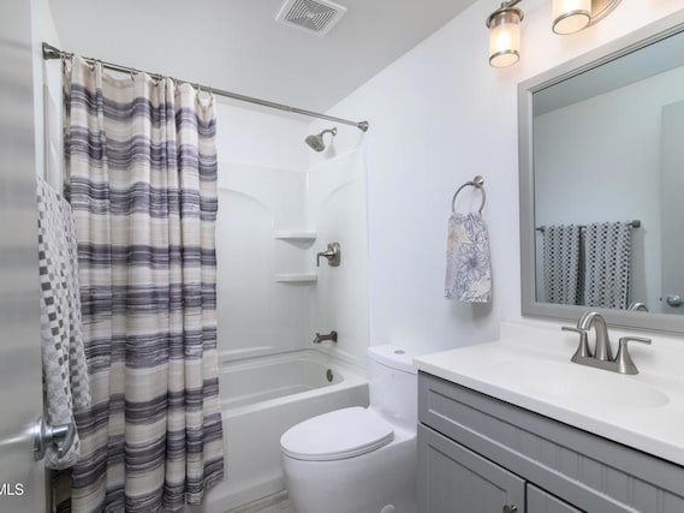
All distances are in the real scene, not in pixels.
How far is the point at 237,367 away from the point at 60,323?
69.5 inches

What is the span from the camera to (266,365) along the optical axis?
283cm

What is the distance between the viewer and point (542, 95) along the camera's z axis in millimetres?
1348

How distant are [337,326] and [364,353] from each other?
376 mm

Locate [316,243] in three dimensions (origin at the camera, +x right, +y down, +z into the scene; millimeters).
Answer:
(-203, -109, 2971)

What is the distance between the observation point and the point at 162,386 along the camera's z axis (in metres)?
1.69

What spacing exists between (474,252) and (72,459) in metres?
1.55

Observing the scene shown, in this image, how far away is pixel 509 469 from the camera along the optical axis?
3.00 feet

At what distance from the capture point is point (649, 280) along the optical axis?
1.09 meters

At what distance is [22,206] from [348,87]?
7.01ft

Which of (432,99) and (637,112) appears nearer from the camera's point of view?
(637,112)

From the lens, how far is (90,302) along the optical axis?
1587mm

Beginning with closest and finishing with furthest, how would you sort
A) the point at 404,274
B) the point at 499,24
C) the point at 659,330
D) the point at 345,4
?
the point at 659,330 < the point at 499,24 < the point at 345,4 < the point at 404,274

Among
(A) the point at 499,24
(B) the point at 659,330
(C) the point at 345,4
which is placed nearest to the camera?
(B) the point at 659,330

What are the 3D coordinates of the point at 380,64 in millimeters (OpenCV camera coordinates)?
(230, -1130, 2098)

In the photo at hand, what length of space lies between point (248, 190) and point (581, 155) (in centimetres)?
220

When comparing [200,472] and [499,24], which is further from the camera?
[200,472]

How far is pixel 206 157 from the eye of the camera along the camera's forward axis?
1.83 m

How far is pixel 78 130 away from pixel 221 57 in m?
0.86

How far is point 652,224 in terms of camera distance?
3.59 ft

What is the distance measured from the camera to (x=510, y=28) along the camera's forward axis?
131cm

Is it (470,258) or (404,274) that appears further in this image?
(404,274)

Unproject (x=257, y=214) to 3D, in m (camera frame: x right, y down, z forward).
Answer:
(-0.66, -0.33, 2.85)
